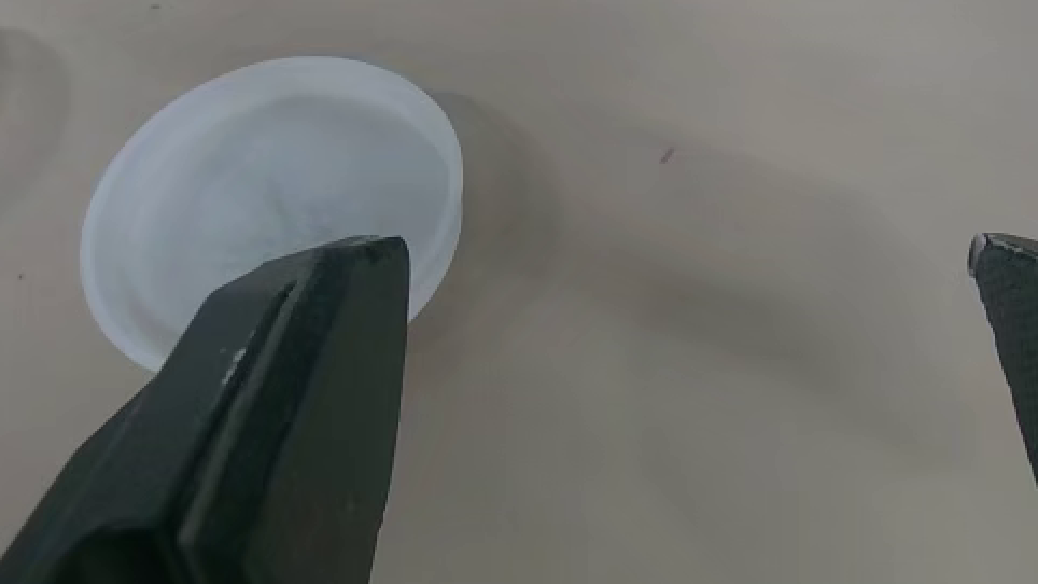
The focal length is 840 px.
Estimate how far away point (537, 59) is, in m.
0.18
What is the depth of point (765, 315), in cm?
14.0
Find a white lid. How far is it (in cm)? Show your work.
Location: (285, 158)
Edge pixels: (83, 241), (461, 165)
Apparent size = sqrt((461 - 83)^2 + (241 - 165)^2) = 386 px
True size ≈ 6.8 cm
Depth = focal length * true size / apparent size = 840 * 6.8 / 386 = 14.8 cm
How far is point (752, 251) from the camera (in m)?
0.15
